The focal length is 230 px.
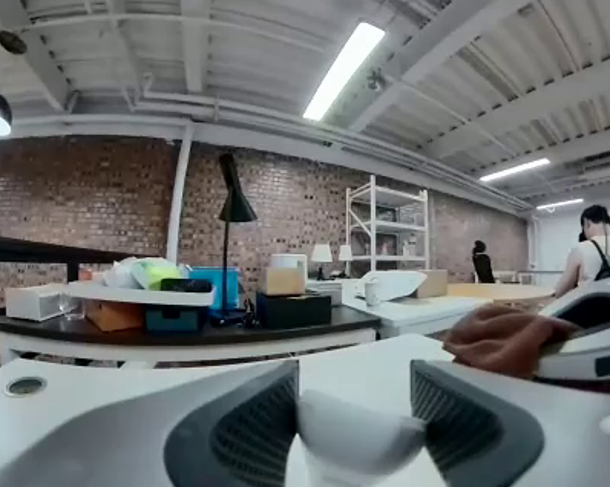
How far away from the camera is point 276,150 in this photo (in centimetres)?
298.0

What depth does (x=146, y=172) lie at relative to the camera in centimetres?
251.9

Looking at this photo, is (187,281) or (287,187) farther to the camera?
(287,187)

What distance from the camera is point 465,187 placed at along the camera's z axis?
4.081 metres

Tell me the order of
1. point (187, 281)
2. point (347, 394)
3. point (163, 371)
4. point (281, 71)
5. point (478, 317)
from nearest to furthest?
1. point (478, 317)
2. point (347, 394)
3. point (163, 371)
4. point (187, 281)
5. point (281, 71)

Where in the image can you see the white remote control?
(357,434)

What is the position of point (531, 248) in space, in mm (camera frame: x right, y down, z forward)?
(5972, 105, 4384)

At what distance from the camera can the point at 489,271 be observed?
2.380 meters

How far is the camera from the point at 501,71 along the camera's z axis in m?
1.560

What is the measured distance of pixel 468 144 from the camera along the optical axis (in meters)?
2.704

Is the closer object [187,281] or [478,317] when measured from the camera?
[478,317]

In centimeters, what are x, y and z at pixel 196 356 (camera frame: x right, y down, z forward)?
(-27.1, 27.0, 51.9)

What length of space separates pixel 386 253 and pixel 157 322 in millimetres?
2945

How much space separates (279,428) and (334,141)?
3302 millimetres

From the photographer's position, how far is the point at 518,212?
448.4cm

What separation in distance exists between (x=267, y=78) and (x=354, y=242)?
234.4 cm

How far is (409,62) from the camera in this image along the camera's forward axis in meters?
1.628

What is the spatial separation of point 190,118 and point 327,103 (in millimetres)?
1752
